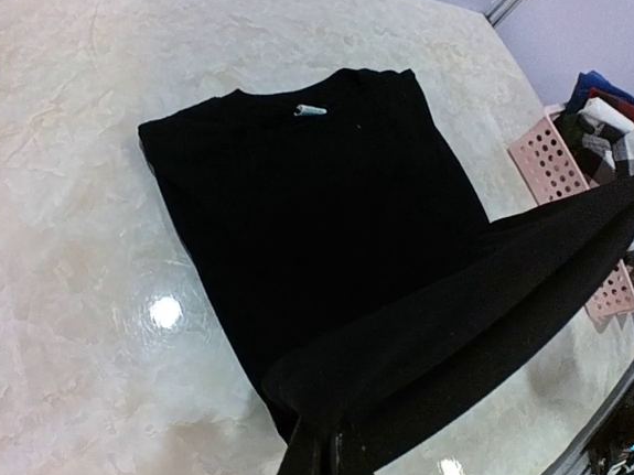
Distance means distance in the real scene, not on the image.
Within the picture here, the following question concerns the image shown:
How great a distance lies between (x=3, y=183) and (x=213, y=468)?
0.270 meters

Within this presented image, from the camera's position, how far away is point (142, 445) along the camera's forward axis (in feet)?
0.687

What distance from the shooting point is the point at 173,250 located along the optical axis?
0.867 feet

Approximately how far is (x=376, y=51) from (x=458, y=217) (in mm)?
234

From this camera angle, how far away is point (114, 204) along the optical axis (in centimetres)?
25.8

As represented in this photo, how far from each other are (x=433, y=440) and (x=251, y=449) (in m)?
0.156

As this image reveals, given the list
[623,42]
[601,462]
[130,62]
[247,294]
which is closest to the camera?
[247,294]

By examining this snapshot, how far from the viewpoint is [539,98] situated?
62.4 centimetres

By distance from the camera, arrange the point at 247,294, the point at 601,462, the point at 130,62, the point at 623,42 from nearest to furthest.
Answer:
the point at 247,294, the point at 130,62, the point at 601,462, the point at 623,42

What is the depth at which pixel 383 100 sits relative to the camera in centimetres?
38.3

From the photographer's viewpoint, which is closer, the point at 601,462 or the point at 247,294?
the point at 247,294

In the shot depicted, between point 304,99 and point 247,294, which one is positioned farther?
point 304,99

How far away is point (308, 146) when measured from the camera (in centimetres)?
33.2

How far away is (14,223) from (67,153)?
71 mm

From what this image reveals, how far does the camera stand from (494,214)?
40.2 cm

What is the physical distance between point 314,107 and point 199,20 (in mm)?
168

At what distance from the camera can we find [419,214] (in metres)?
0.351

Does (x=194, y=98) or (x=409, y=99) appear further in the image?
(x=409, y=99)

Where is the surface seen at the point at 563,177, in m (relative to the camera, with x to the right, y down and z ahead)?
(0.309, -0.074, 0.397)

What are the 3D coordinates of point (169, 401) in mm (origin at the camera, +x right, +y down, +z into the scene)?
(-101, 112, 227)

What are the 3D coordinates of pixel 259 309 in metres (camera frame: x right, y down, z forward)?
(-0.041, 0.052, 0.265)

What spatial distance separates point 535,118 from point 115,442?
684 mm

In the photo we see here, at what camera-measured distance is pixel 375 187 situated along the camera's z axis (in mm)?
342
